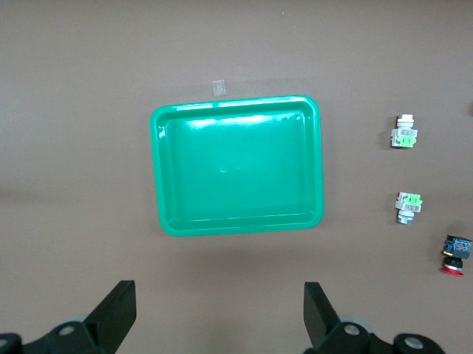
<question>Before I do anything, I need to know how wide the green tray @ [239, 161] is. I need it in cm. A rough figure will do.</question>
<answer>around 33 cm</answer>
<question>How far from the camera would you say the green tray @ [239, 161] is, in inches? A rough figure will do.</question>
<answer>around 23 in</answer>
